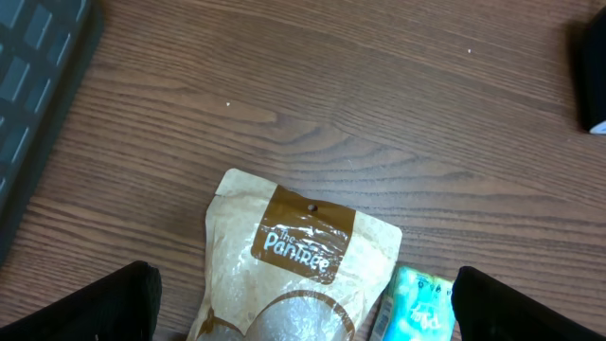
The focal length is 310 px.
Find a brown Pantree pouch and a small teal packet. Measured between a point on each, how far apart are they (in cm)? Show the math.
Brown Pantree pouch: pixel (301, 254), depth ≈ 22.9 cm
Small teal packet: pixel (415, 318), depth ≈ 22.9 cm
Gap in the image plane ≈ 9.8 cm
Depth gap = 22.9 - 22.9 = 0.0 cm
Straight-line distance = √(gap in the image plane² + depth gap²) = √(9.8² + 0.0²) = 9.8 cm
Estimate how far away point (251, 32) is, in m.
0.283
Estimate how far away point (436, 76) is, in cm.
29.4
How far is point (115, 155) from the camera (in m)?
0.253
